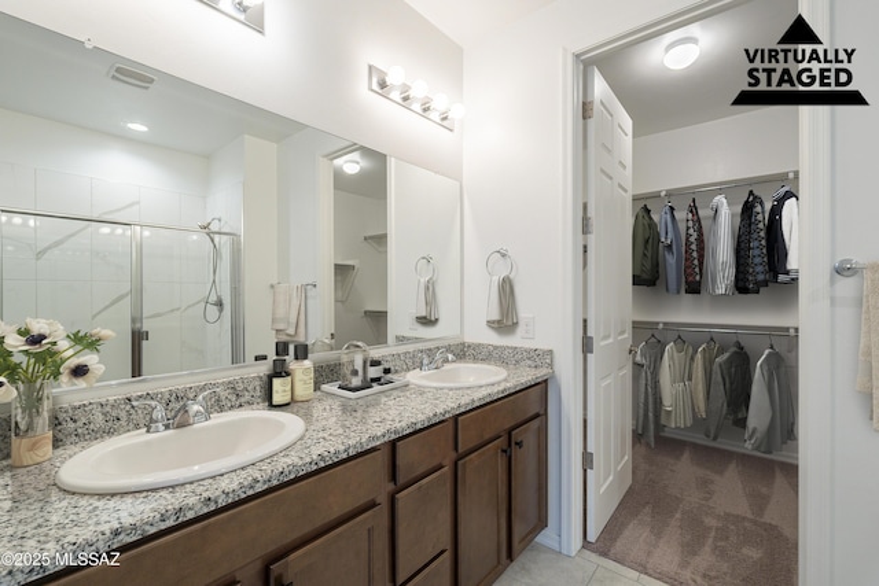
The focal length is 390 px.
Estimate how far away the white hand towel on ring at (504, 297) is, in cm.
199.4
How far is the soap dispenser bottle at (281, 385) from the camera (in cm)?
129.3
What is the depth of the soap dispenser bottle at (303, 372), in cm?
135.7
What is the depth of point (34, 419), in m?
0.870
